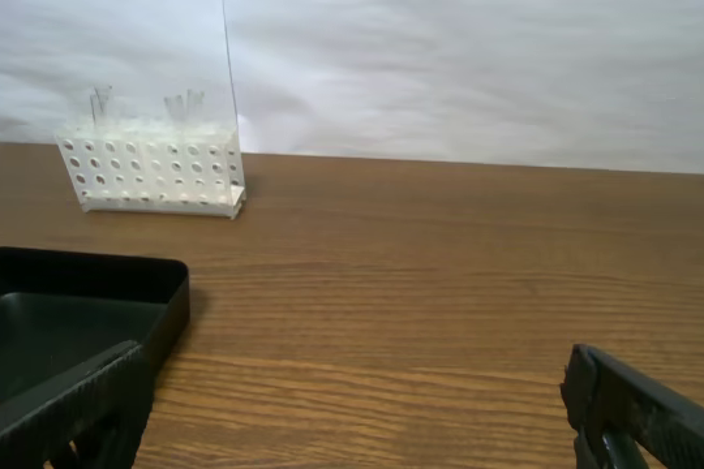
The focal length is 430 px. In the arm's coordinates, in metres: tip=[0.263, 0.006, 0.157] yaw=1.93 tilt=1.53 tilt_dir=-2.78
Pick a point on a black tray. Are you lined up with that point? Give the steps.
Black tray: at (41, 306)
Where the gripper would land if lowered straight down: below the picture
Error right in the picture ≈ -0.261 m
Error up in the picture ≈ 0.196 m
Picture right, in the arm's axes = (cos(yaw), sin(yaw)) = (cos(1.93), sin(1.93)) = (-0.352, 0.936)
Picture up, in the arm's axes = (-sin(yaw), cos(yaw)) = (-0.936, -0.352)
Move = error right × picture right + error up × picture up = -0.261 × (-0.352, 0.936) + 0.196 × (-0.936, -0.352) = (-0.092, -0.313) m
Goal = tip + move = (0.263, 0.006) + (-0.092, -0.313) = (0.171, -0.307) m
Length of the move = √((-0.092)² + (-0.313)²) = 0.326 m
Lined up (within 0.02 m)? 0.326 ≥ 0.02, so no
